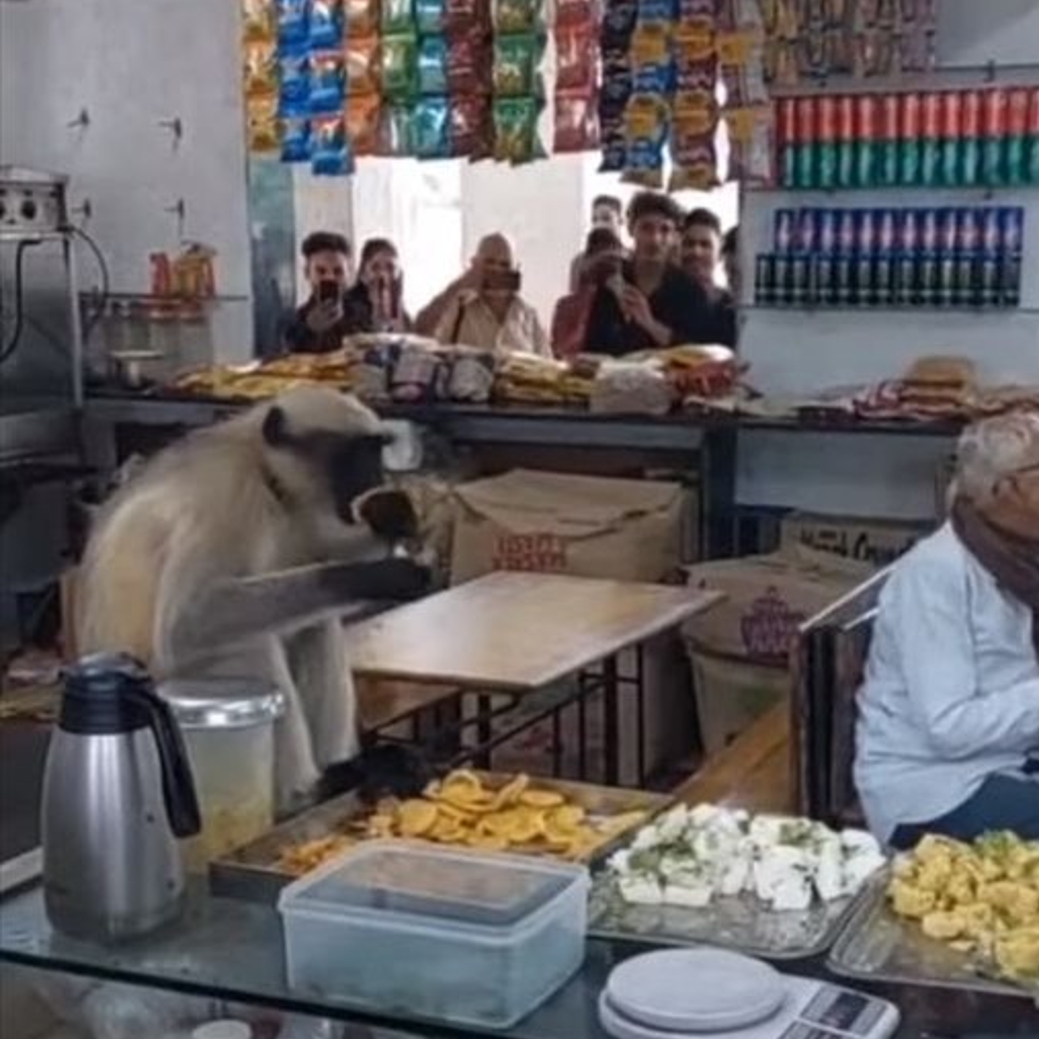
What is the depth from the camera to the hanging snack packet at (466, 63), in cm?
594.1
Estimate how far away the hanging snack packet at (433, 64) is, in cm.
597.7
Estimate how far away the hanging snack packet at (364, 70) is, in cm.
603.5
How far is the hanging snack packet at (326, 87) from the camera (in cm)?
610.9
